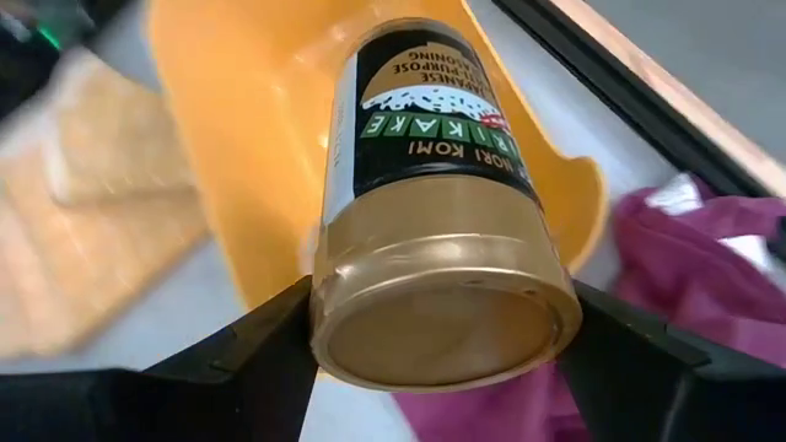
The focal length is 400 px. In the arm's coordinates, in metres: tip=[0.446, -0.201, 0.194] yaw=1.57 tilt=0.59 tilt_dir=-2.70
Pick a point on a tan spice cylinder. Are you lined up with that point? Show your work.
Tan spice cylinder: pixel (429, 210)
Going straight down, the gripper lands at: (437, 289)
Offset right in the picture ≈ 0.005 m (as if seen from straight overhead; perspective puts the point's pixel left of the landing spot)
Offset up in the picture ≈ 0.015 m
Picture right, in the arm's axes = (cos(yaw), sin(yaw)) = (cos(1.57), sin(1.57)) = (0.001, 1.000)
Picture up, in the arm's axes = (-sin(yaw), cos(yaw)) = (-1.000, 0.001)
Move = offset right × picture right + offset up × picture up = 0.005 × (0.001, 1.000) + 0.015 × (-1.000, 0.001) = (-0.015, 0.005) m
Target = tip + move = (0.446, -0.201) + (-0.015, 0.005) = (0.431, -0.196) m
Length of the move = √((-0.015)² + 0.005²) = 0.016 m
Lined up (within 0.02 m)? 0.016 < 0.02, so yes
